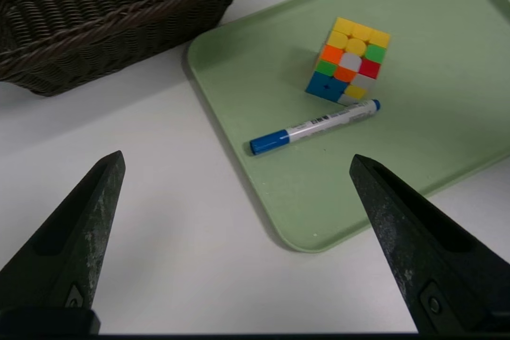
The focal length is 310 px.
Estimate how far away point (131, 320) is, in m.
0.272
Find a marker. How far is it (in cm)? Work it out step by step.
Location: (363, 110)
Edges: (251, 149), (379, 104)
Apparent size = sqrt((379 - 251)^2 + (149 - 104)^2) = 136 px
Real size ≈ 14.4 cm
Depth = focal length * real size / apparent size = 310 * 14.4 / 136 = 32.8 cm
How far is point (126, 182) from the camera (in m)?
0.311
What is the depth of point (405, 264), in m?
0.089
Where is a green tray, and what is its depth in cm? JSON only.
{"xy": [438, 133], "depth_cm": 32.1}
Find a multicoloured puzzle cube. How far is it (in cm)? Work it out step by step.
Location: (352, 52)
Edges: (319, 53), (377, 73)
Apparent size = sqrt((377 - 319)^2 + (73 - 53)^2) = 61 px
Real size ≈ 5.6 cm
Depth = focal length * real size / apparent size = 310 * 5.6 / 61 = 28.5 cm
